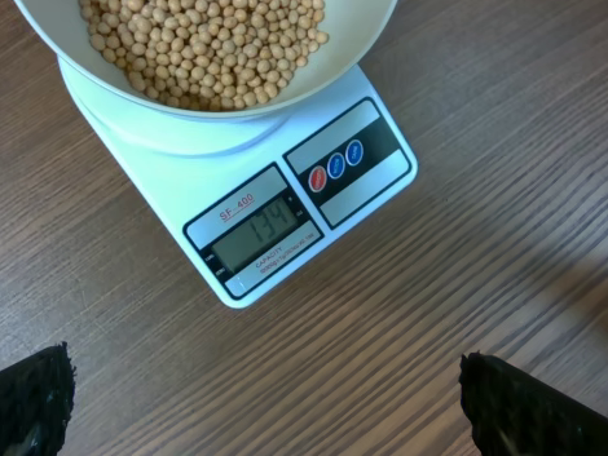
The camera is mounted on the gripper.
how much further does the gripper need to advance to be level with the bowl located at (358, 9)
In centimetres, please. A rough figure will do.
~17 centimetres
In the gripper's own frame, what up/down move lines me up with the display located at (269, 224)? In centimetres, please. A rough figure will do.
down by 4 centimetres
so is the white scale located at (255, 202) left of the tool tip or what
yes
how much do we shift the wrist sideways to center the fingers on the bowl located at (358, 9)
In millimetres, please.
right by 41 millimetres
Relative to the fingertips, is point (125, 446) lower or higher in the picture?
lower
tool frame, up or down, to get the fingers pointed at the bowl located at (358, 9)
up
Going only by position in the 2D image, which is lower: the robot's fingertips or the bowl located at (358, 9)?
the robot's fingertips
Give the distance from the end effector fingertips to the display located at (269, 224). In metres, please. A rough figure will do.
~0.16 metres
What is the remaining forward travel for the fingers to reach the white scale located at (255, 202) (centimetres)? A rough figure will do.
~16 centimetres
